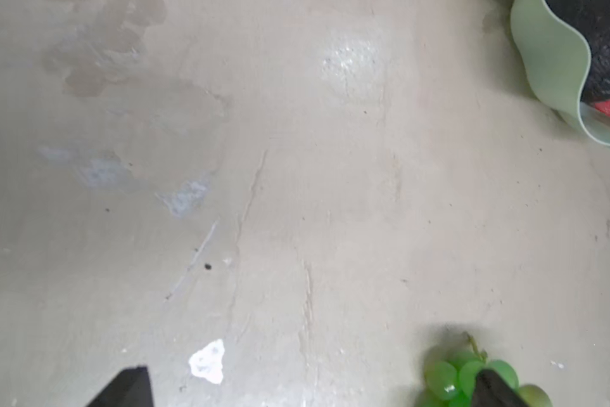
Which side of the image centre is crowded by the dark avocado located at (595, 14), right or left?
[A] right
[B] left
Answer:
[A]
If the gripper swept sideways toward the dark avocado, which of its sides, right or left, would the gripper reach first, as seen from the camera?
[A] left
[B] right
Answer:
[A]
